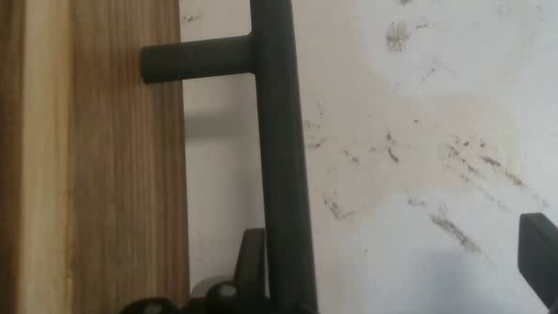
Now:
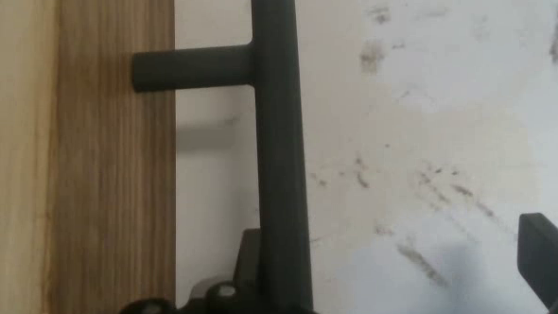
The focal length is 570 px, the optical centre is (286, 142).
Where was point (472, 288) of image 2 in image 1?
[504, 254]
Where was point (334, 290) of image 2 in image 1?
[371, 261]
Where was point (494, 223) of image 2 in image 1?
[523, 192]
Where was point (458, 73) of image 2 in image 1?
[481, 49]
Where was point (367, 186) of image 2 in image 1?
[398, 161]
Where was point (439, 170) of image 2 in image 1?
[467, 143]
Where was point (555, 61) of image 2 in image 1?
out of view
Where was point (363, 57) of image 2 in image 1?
[388, 37]
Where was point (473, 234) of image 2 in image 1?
[503, 202]
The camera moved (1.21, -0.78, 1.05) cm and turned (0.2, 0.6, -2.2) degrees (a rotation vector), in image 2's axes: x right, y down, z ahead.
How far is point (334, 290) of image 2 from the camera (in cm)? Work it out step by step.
Same point in image 1: (371, 261)
Lens distortion: small
With the camera's turn undone = (371, 261) rotated by (-0.2, -0.6, 2.2) degrees = (360, 266)
Shift in x = 360 - 334 = 26 px
Pixels from centre = 360 - 286 = 74 px
Depth = (focal length · move right - pixels from centre · move ahead) / shift = (570 · 1.21 - 74 · 1.05) / 26 = (689.7 - 77.7) / 26 = 612 / 26 = 23.5 cm
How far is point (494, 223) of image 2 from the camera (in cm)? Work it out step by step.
Same point in image 1: (523, 192)
Lens distortion: small
With the camera's turn undone = (523, 192) rotated by (-0.2, -0.6, 2.2) degrees = (514, 203)
Shift in x = 514 - 494 = 20 px
Pixels from centre = 514 - 286 = 228 px
Depth = (focal length · move right - pixels from centre · move ahead) / shift = (570 · 1.21 - 228 · 1.05) / 20 = (689.7 - 239.4) / 20 = 450.3 / 20 = 22.5 cm
